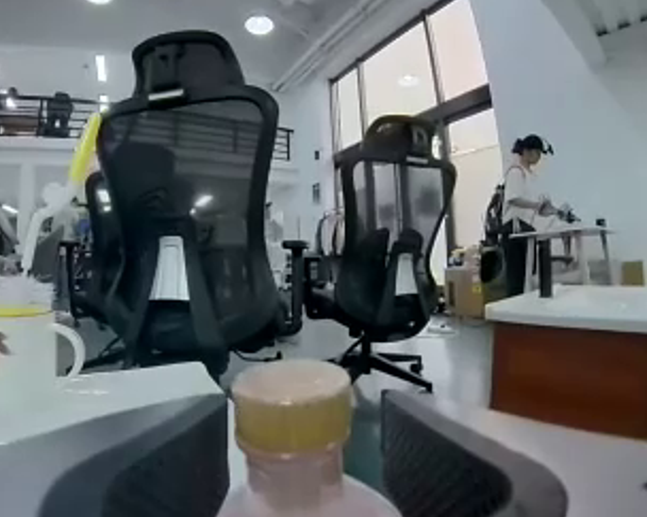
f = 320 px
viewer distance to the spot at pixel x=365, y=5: 4.0 m
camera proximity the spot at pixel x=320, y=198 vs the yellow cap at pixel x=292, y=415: the yellow cap at pixel x=292, y=415
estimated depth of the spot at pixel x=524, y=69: 2.9 m
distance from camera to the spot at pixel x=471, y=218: 4.0 m
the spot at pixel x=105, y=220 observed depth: 1.2 m
